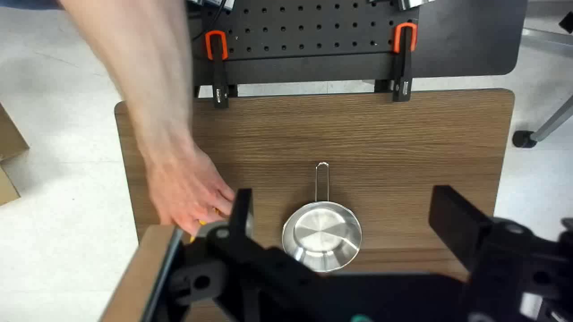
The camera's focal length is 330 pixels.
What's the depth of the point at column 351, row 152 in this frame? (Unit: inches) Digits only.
21.1
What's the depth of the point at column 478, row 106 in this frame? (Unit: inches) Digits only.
20.0
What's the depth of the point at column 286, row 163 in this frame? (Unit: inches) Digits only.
21.4
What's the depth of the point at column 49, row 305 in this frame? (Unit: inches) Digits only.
61.3
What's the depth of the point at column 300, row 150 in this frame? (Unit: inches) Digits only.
21.1
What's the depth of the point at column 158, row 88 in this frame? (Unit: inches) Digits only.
13.5
